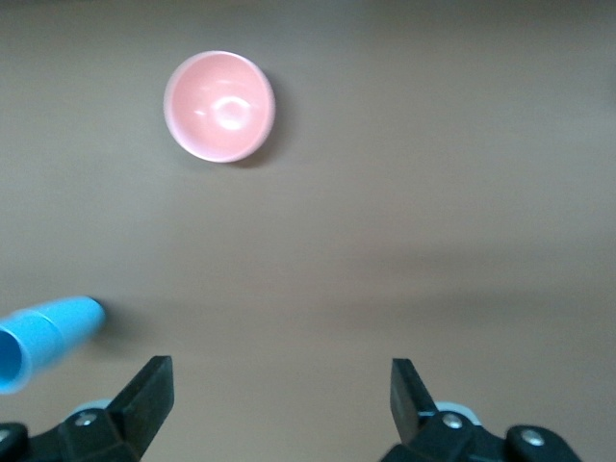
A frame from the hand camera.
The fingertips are 37.0 cm off the tabletop.
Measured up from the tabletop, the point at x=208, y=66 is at 3.8 cm.
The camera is 52.4 cm above the tabletop.
